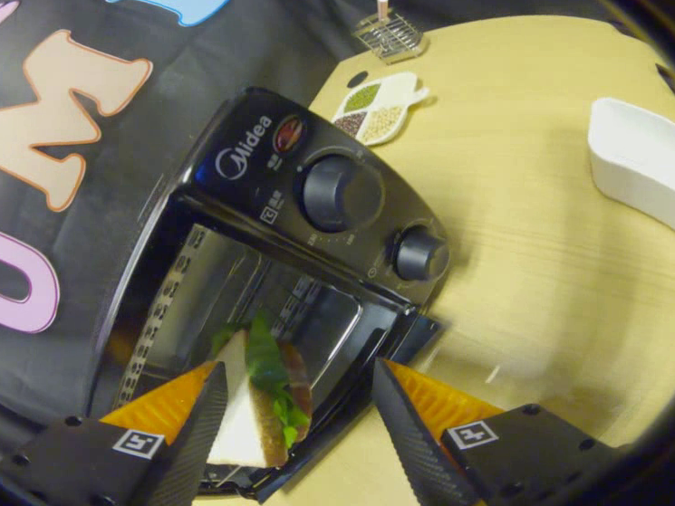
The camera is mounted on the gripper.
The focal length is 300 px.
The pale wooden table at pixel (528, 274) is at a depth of 16.6 centimeters.
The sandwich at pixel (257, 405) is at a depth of 12.2 centimeters.
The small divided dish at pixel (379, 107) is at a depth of 35.3 centimeters.
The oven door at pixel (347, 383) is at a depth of 17.9 centimeters.
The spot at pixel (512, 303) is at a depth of 16.6 centimeters.
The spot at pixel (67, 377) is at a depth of 40.5 centimeters.
